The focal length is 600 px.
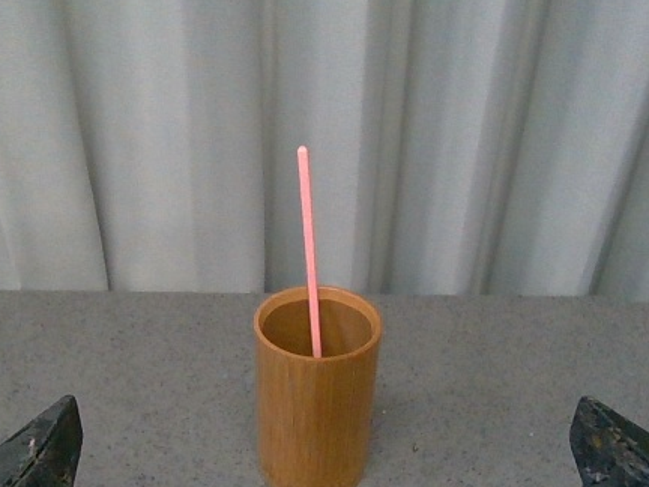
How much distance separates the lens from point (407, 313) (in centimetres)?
62.9

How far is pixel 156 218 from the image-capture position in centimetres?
60.8

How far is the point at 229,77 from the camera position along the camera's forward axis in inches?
21.12

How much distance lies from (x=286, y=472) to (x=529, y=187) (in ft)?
1.40

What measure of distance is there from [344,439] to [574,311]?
36.5cm

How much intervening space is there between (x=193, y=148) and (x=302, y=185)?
0.19 m

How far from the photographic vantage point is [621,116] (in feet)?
1.92

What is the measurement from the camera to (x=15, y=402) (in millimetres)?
477

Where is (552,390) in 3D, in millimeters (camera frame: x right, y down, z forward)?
(196, 127, 531)

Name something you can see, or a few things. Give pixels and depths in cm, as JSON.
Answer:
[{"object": "holder", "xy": [313, 408], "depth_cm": 36.3}]

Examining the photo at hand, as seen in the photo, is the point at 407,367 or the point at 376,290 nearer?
the point at 407,367

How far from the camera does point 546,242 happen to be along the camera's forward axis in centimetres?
67.0

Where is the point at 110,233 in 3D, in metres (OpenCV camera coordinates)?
(-0.230, -0.011, 0.626)

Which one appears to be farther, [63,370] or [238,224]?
[238,224]

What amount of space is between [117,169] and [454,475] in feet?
1.38

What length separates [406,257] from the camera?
69.3cm

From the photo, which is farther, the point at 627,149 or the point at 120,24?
the point at 627,149

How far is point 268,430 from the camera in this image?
391 mm
